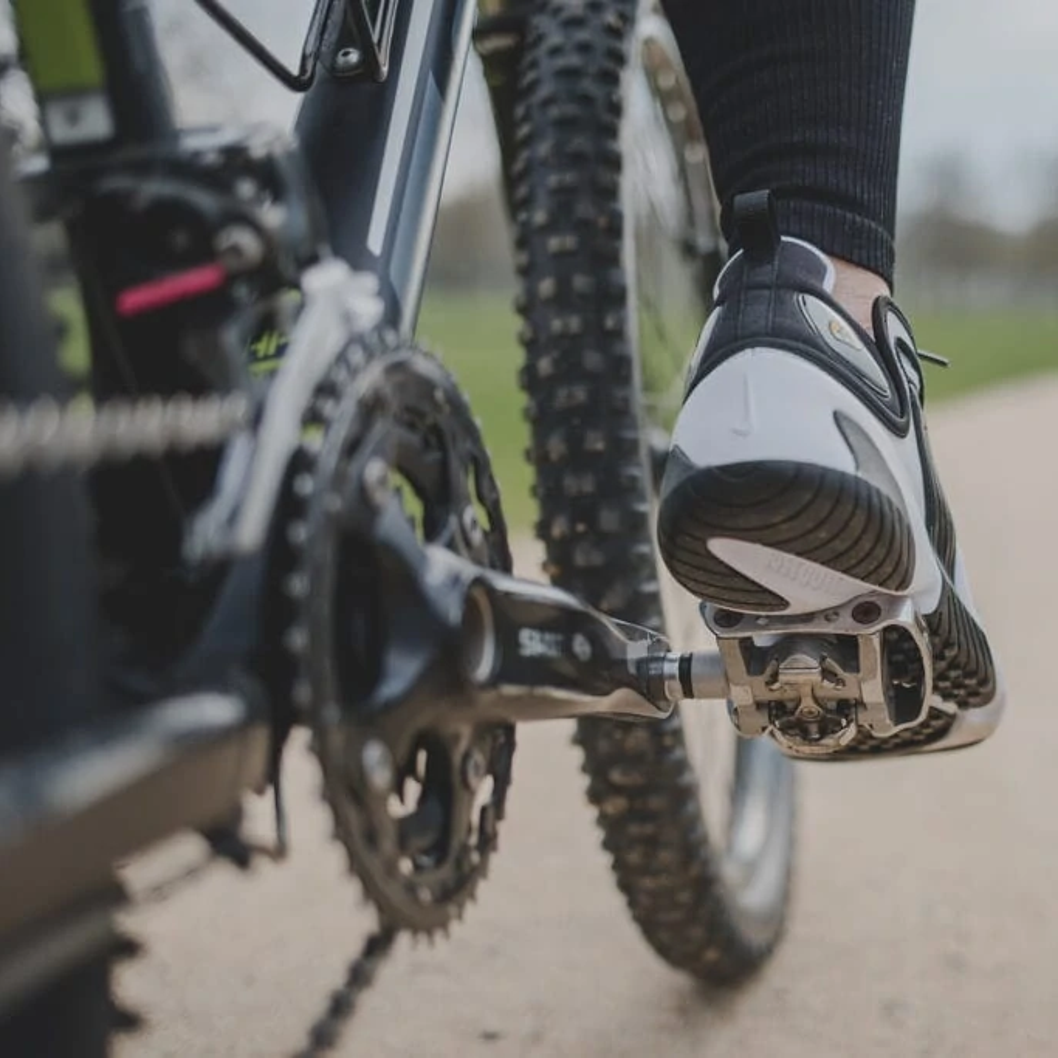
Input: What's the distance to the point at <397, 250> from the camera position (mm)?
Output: ~661 mm
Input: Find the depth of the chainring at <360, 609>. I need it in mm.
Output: ~588 mm
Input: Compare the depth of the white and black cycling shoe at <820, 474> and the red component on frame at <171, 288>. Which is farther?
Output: the white and black cycling shoe
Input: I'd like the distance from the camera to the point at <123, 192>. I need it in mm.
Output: ~543 mm
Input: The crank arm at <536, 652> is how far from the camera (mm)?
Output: ~651 mm
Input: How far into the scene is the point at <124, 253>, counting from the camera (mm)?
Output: ~546 mm
